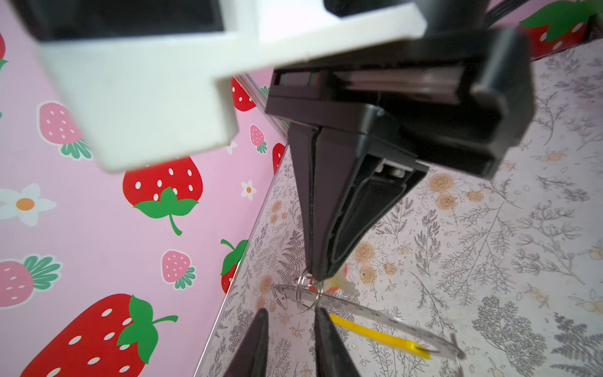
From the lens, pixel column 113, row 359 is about 400 millimeters away.
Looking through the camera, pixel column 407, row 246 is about 360 millimeters away.
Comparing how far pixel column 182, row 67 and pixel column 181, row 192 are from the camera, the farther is pixel column 181, row 192.
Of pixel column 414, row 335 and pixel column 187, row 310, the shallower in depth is pixel column 414, row 335.
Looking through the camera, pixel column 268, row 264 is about 527 millimeters away.
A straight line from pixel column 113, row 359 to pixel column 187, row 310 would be 143 millimeters long.
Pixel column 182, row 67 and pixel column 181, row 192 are 546 millimeters apart.
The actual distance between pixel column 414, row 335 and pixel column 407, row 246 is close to 126 millimeters.
